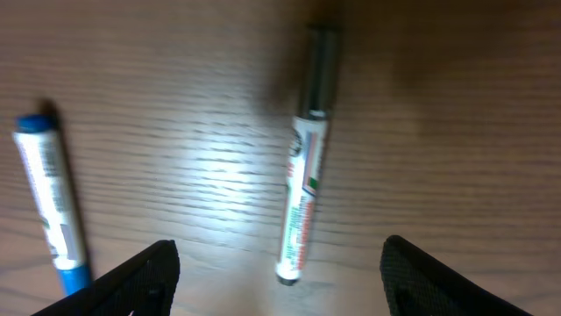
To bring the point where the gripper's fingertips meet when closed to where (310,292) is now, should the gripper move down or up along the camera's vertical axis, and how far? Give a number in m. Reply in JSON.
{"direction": "down", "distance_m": 0.052}

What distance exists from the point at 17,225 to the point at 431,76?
264mm

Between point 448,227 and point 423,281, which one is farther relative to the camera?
point 448,227

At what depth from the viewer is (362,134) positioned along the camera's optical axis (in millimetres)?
136

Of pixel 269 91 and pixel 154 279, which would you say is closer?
pixel 154 279

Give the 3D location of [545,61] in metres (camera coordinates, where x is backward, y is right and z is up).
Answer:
(-0.115, 0.109, 0.038)

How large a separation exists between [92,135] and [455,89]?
7.20 inches

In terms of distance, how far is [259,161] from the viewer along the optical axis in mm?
149

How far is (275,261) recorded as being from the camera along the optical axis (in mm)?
175

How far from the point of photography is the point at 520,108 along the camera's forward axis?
0.123 metres

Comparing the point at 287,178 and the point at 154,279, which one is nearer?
the point at 154,279

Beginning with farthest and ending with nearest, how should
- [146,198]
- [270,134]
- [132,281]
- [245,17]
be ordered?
[146,198] > [270,134] > [245,17] > [132,281]

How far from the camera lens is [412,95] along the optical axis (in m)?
0.126

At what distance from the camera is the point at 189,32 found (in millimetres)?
127

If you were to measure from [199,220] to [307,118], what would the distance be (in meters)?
0.094

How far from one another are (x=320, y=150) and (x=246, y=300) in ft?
0.412

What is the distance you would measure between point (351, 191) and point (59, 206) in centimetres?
16.6

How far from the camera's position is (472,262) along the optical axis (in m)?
0.158

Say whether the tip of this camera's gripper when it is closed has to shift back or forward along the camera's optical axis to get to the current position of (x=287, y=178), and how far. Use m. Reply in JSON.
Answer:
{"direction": "forward", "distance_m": 0.055}

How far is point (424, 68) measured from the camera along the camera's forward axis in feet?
0.397

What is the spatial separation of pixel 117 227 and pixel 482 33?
21.8 centimetres

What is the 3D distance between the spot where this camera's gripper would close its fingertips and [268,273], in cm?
9.4

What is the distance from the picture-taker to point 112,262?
0.194 meters

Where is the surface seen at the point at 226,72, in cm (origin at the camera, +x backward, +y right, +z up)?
(-13.2, -2.4, 3.9)

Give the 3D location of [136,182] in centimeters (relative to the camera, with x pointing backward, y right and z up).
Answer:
(-16.4, -8.2, -1.5)

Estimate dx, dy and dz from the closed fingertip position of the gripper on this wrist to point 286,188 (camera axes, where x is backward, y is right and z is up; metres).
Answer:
(-0.045, 0.004, 0.019)

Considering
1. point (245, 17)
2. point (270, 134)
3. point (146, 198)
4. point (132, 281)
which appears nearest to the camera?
point (132, 281)
